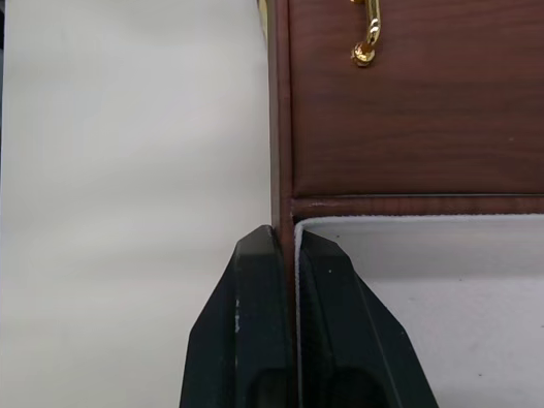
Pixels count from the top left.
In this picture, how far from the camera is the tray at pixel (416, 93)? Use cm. 9.0 centimeters
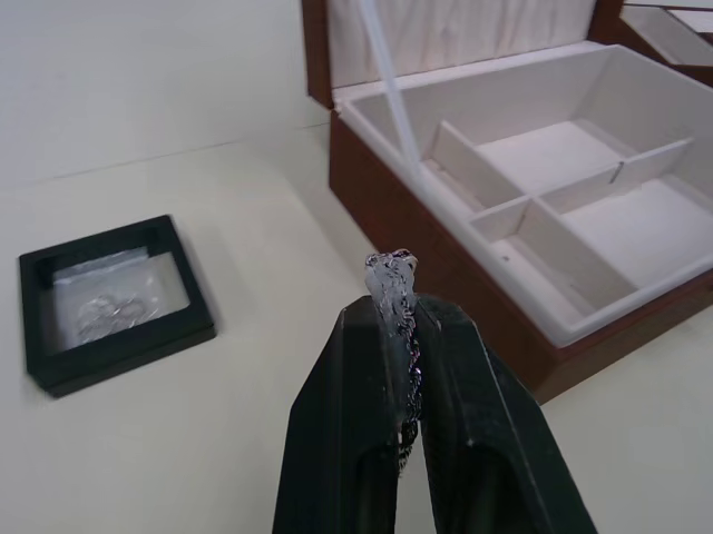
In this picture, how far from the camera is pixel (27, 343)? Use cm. 17.3 centimeters
